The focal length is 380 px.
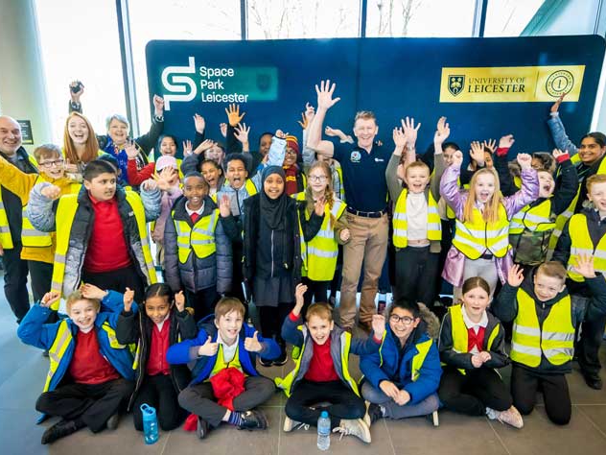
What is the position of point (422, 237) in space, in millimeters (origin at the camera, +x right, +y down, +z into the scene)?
(936, 78, 2945)

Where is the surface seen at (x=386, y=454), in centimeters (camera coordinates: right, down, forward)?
(46, 123, 204)

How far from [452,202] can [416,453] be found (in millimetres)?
1687

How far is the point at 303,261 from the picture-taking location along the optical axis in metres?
2.96

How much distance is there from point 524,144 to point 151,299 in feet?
11.9

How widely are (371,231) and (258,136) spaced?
1650mm

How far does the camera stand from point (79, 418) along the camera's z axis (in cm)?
221

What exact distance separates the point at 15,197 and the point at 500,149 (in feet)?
13.0

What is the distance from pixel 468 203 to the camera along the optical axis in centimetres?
270

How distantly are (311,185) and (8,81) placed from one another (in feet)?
12.7

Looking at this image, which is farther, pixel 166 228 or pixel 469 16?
pixel 469 16

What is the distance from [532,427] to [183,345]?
214cm

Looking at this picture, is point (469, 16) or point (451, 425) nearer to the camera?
point (451, 425)

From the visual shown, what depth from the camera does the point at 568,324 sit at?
232 centimetres

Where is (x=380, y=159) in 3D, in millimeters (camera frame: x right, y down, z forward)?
(623, -545, 3031)

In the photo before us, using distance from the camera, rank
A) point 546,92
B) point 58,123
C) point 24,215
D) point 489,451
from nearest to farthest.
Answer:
point 489,451, point 24,215, point 546,92, point 58,123

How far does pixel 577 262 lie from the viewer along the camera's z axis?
2.48 metres

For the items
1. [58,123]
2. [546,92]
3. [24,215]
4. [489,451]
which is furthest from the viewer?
[58,123]

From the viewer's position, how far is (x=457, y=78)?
11.7 ft

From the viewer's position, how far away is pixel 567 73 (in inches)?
138

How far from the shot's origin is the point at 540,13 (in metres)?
4.16

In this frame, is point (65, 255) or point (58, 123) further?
point (58, 123)

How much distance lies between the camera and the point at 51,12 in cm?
423
